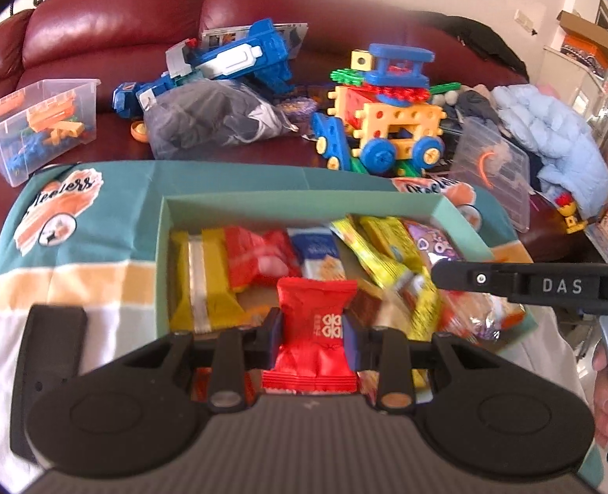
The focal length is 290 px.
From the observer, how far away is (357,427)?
0.051 meters

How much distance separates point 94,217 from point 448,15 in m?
1.522

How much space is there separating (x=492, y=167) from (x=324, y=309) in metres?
0.891

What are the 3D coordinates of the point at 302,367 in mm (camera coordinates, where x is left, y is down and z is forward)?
(1, 60, 137)

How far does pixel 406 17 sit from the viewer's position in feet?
2.546

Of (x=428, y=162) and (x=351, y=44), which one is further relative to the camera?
(x=351, y=44)

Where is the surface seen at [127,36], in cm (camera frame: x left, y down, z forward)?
(55.3, -65.0, 59.6)

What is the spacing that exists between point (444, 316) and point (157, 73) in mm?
894

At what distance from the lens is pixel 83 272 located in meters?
0.243

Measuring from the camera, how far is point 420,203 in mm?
392

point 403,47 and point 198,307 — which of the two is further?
point 403,47

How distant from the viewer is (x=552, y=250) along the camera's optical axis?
796 mm

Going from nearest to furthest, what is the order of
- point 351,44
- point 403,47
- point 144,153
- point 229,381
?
point 229,381
point 403,47
point 144,153
point 351,44

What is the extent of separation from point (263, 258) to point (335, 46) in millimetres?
838

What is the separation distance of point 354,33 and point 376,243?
825 millimetres

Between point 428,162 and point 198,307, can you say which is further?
point 428,162

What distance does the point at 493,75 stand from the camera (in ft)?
3.000

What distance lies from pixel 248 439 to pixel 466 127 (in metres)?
1.048

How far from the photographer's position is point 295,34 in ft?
2.152

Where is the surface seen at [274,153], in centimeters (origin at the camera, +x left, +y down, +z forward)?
(6.0, -18.7, 56.0)

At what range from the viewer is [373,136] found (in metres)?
0.506

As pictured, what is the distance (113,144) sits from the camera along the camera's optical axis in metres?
0.519

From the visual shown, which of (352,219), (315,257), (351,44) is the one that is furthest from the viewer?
(351,44)
